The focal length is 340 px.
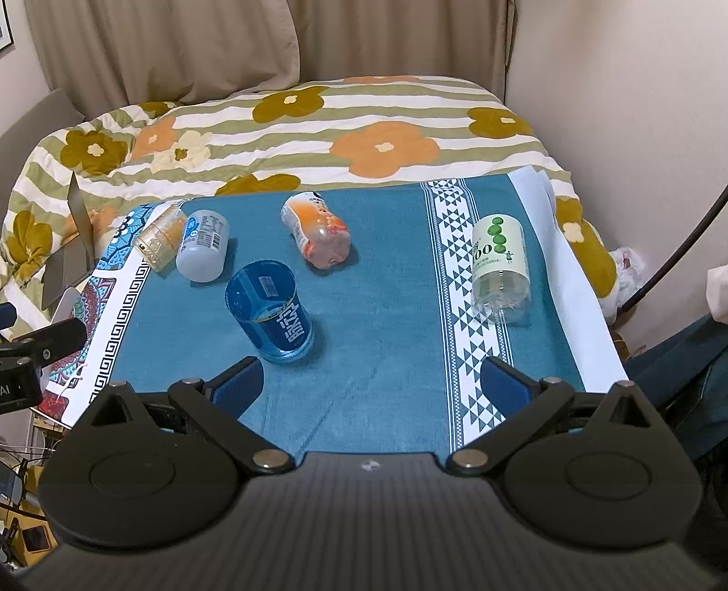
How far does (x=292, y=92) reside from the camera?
109.9 centimetres

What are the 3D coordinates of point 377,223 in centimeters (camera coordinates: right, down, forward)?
(1.2, -7.6, 43.9)

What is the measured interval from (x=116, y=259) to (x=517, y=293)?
56.9cm

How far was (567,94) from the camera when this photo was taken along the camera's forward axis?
2.720ft

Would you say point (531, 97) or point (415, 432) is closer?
point (415, 432)

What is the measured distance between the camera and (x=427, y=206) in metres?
0.456

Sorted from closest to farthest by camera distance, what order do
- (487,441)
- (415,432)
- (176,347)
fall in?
(487,441) → (415,432) → (176,347)

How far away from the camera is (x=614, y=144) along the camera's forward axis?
26.76 inches

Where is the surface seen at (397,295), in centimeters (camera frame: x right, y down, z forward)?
(3.2, 1.4, 37.1)

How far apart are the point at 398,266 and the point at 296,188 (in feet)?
1.638

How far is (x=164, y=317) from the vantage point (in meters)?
0.367

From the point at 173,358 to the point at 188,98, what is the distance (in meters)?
1.563

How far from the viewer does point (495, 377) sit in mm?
120

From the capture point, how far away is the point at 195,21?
0.966 metres

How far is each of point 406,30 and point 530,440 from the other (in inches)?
60.63

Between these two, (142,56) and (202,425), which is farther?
(142,56)

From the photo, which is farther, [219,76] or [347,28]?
[219,76]

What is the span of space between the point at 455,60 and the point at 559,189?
38.62 inches

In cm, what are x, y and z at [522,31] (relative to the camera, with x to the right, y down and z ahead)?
(60.1, -98.3, 95.3)

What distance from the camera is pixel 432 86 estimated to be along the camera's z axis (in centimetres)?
112.6

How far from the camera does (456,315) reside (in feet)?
1.153

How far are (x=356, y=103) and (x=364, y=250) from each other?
0.826 metres

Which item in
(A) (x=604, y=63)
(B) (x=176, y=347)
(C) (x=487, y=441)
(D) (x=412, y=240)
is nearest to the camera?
(C) (x=487, y=441)
